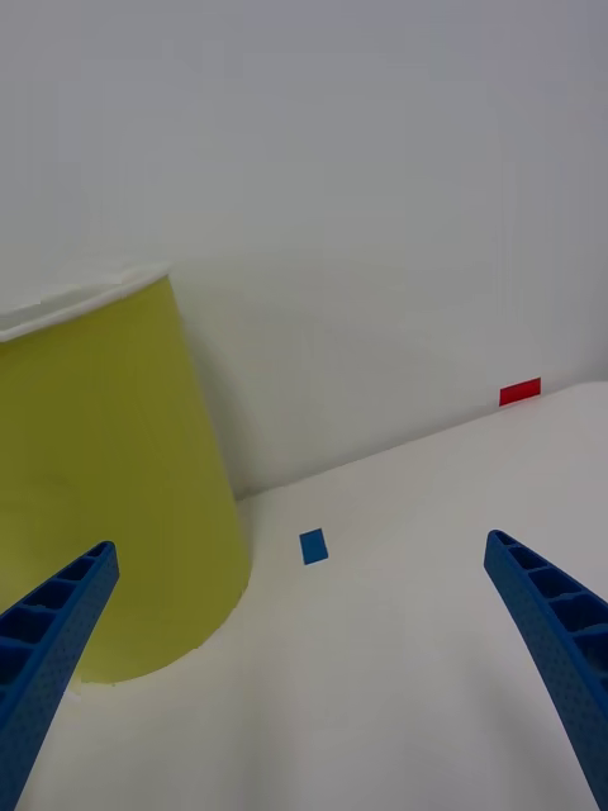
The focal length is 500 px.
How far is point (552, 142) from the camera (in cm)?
41.0
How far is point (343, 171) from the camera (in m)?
0.39
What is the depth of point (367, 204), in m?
0.40
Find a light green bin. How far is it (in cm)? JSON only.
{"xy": [114, 493], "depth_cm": 26.9}
